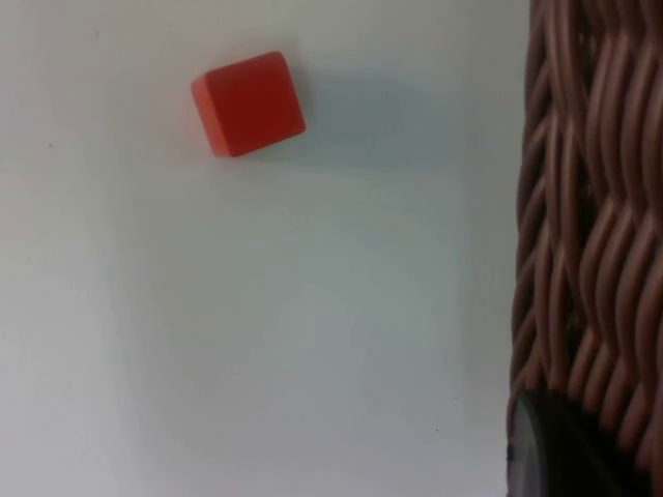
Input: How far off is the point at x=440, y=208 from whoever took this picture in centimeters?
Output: It's 28.7 centimeters away.
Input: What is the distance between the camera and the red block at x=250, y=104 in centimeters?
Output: Approximately 21.8 centimeters.
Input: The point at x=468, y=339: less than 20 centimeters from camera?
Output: Nope.
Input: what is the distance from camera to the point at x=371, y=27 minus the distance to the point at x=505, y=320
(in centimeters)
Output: My estimate is -4.8 centimeters.
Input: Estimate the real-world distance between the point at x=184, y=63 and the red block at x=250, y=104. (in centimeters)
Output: Straight line: 3.7 centimeters.
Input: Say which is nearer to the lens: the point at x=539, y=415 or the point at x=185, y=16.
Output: It looks like the point at x=539, y=415 is nearer.
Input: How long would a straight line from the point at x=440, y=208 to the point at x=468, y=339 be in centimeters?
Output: About 6.5 centimeters apart.
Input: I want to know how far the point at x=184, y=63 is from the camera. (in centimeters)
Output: Close to 23.6 centimeters.
